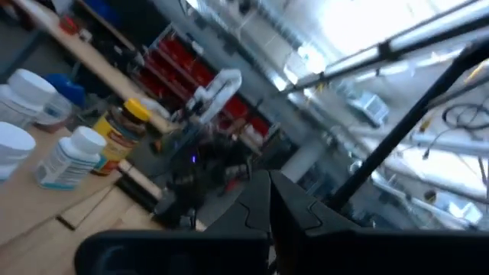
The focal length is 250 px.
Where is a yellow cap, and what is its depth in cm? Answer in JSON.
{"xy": [133, 105], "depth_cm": 41.5}
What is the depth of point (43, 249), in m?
0.408
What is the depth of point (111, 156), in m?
0.409
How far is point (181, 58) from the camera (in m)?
4.304
